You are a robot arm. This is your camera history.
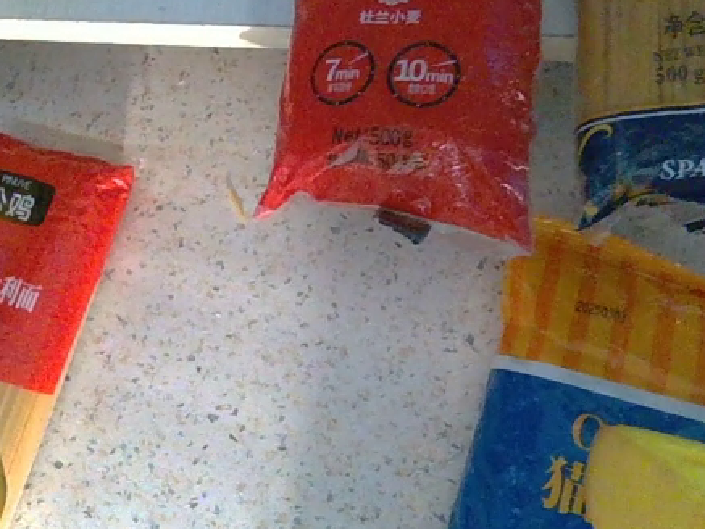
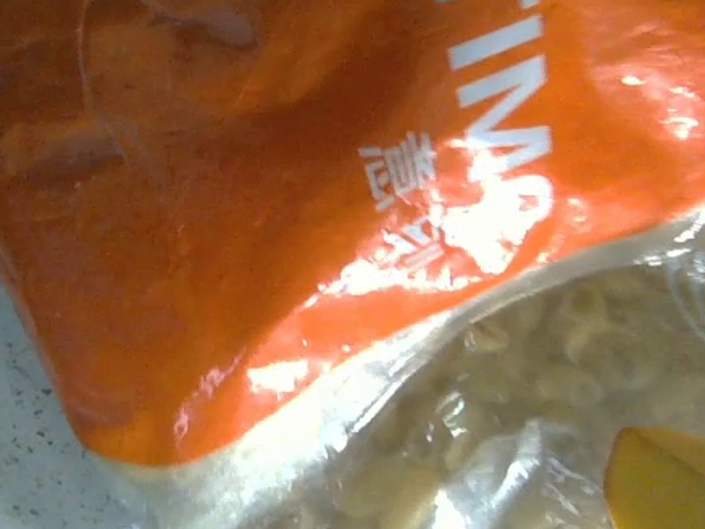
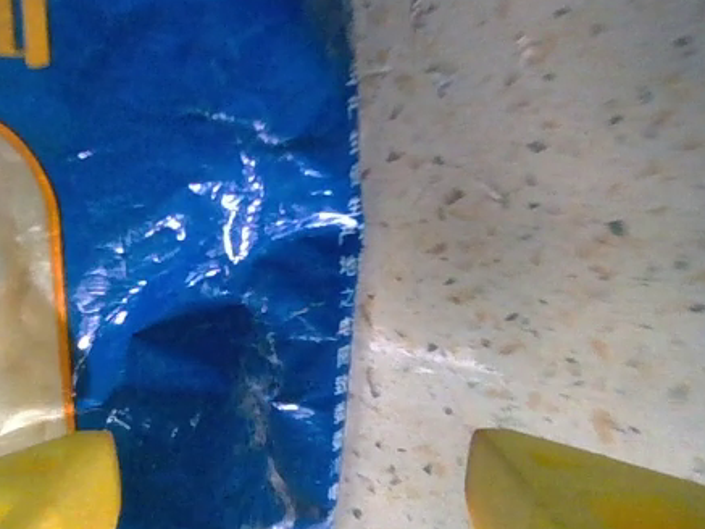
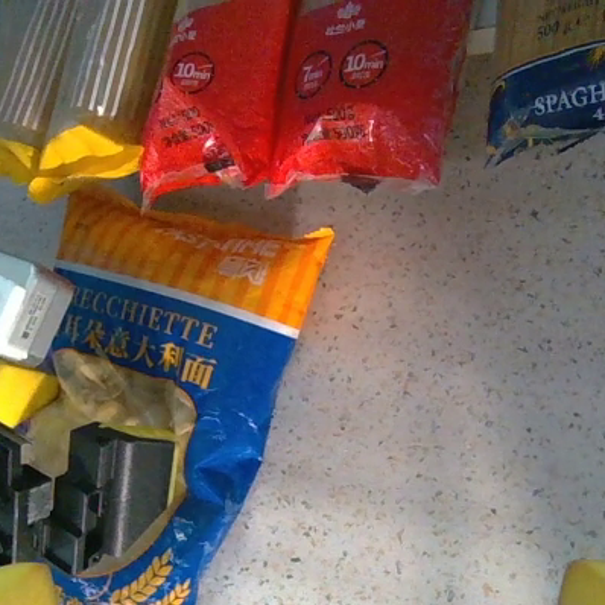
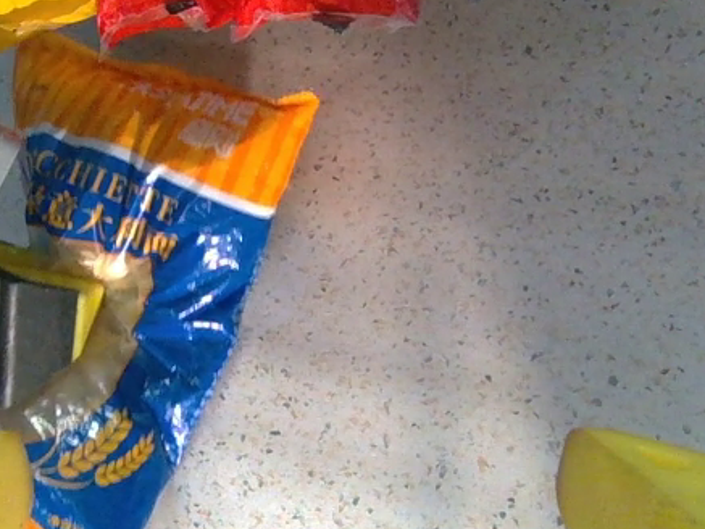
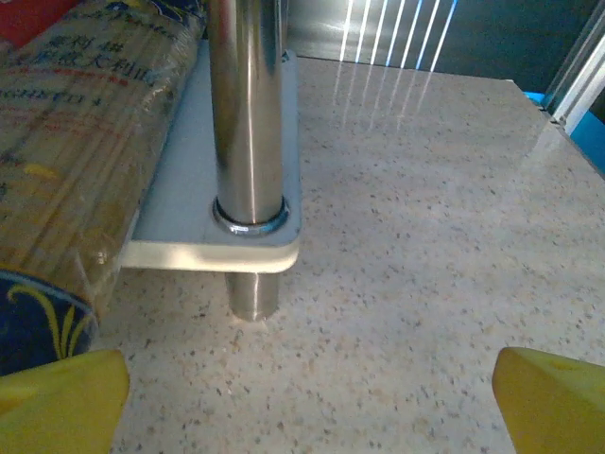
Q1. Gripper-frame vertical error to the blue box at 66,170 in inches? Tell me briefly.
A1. The blue box at 66,170 is 1.5 in up.

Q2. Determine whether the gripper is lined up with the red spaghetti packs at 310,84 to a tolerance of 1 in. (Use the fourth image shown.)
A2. no

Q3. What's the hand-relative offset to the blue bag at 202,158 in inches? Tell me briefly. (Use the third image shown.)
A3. Go 0.5 in left, 1.7 in up and 0.4 in forward.

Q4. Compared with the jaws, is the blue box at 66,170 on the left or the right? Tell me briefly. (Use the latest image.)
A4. Looks like left.

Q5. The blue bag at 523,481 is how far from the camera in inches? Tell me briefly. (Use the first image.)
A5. It's roughly 8.0 in from the lens.

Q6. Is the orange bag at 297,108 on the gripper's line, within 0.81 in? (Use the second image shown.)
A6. no

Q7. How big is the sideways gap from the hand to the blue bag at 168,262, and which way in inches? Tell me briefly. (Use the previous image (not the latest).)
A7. It comes to 2.1 in left.

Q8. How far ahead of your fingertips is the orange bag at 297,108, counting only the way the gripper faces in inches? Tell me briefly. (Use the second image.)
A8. Around 1.1 in forward.

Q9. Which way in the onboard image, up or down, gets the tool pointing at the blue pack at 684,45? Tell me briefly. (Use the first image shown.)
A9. That's a move up.

